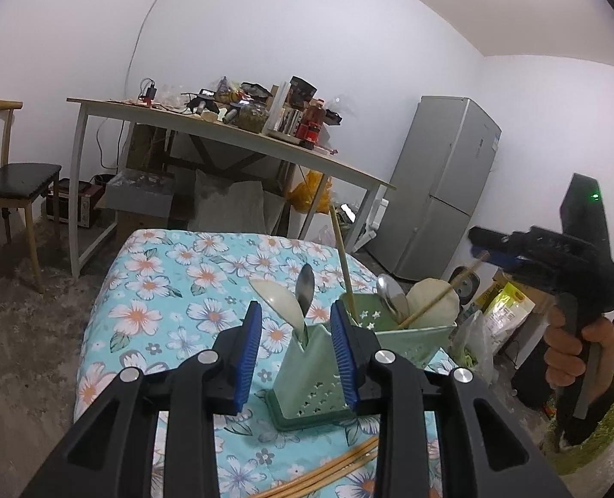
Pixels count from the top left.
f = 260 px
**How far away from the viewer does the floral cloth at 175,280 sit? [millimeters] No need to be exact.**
368

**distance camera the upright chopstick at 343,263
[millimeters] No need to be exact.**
249

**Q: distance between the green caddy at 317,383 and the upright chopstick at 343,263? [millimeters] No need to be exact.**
113

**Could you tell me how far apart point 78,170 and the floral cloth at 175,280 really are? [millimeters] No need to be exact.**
751

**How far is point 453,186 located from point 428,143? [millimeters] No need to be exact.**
433

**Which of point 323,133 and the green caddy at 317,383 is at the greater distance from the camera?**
point 323,133

